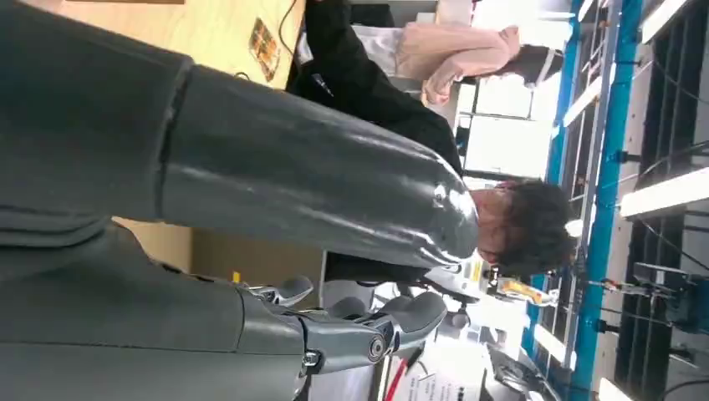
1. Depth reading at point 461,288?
1.9 m
